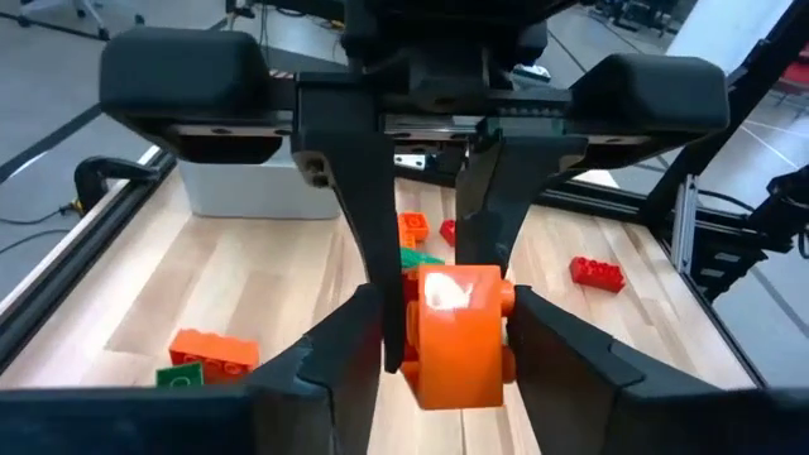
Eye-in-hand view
<question>Gripper needs clearance from the green block seen at (190, 374). Right or left?</question>
<answer>Right</answer>
<question>Approaching the green block seen at (190, 374): gripper up or down in frame?</question>
<answer>Down</answer>
<question>Using the wrist camera's axes, express the position of the orange block seen at (225, 354) relative to the green block seen at (190, 374) as left/right, up/down and forward/back distances.</question>
<answer>Right 2.4 centimetres, then up 1.3 centimetres, then forward 0.9 centimetres</answer>
